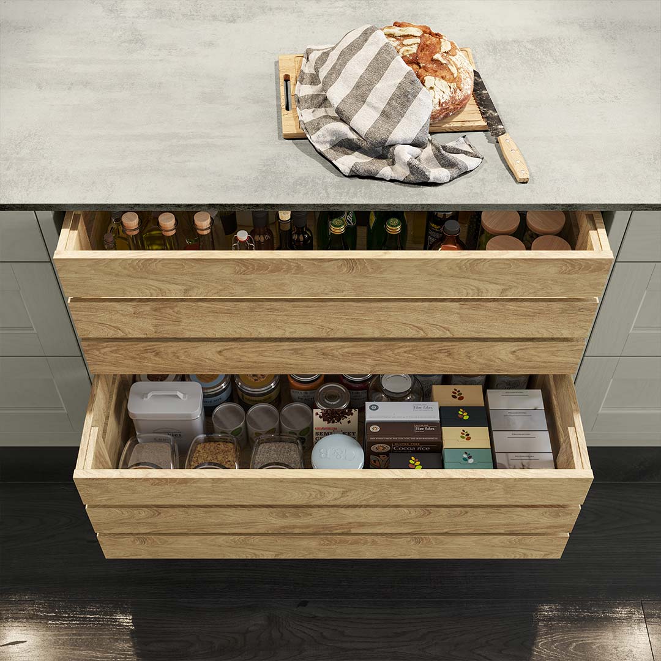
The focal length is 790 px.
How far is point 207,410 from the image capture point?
5.57 feet

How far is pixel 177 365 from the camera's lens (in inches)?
57.6

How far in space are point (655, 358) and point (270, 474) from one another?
0.80 meters

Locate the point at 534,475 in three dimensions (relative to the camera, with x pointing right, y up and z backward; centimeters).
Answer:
(35, -25, -137)

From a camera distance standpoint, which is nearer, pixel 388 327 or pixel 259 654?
pixel 388 327

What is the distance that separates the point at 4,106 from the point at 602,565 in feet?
5.16

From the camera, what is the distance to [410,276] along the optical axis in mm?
1278

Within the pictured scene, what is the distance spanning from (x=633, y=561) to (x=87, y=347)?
4.23 ft

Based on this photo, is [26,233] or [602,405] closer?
[26,233]

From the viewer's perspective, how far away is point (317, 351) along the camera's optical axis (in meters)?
1.44

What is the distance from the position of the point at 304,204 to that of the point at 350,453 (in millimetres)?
530

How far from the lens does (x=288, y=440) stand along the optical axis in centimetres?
161

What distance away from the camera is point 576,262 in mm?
1247

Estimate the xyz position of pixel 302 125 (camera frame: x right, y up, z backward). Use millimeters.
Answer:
(-48, 351, -1346)

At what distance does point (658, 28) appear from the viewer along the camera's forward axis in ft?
5.23

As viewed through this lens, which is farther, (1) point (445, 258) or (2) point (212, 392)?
(2) point (212, 392)

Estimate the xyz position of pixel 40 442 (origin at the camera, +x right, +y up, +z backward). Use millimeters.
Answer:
(-664, -255, -1796)

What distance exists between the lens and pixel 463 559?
1807 millimetres

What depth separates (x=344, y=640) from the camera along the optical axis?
1674 mm

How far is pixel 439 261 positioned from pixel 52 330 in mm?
760

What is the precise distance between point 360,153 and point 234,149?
0.22 meters
